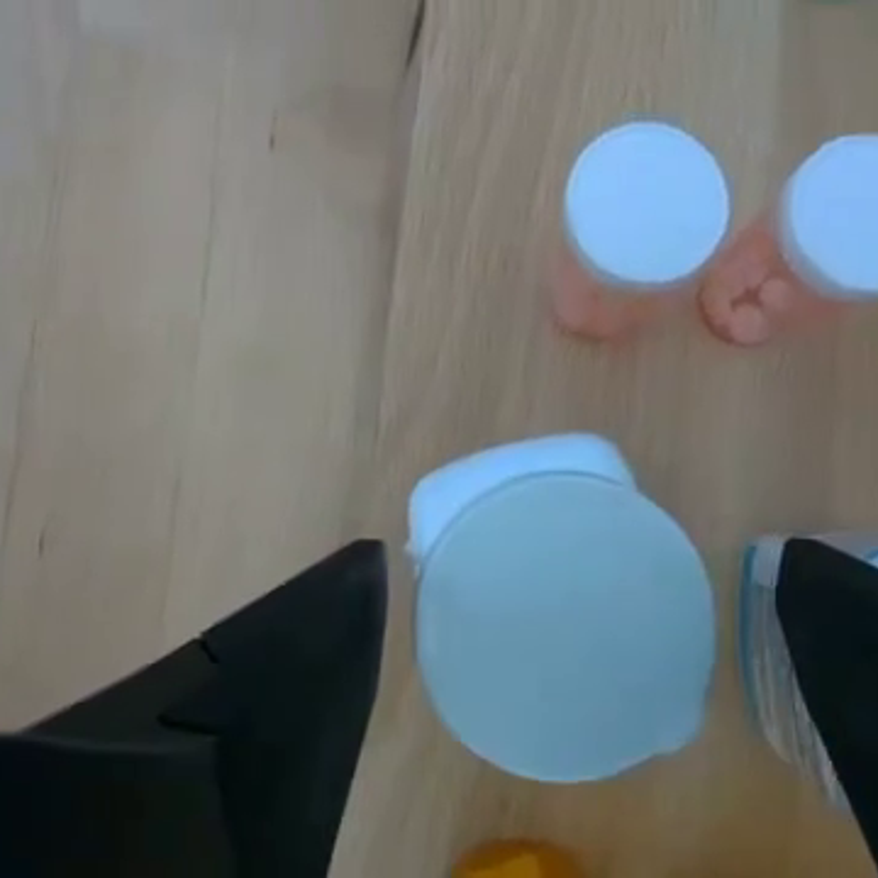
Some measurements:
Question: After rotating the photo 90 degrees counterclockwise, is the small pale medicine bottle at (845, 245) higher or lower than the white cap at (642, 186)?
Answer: Higher

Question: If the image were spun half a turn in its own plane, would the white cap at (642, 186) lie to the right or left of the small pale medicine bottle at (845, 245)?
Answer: Right

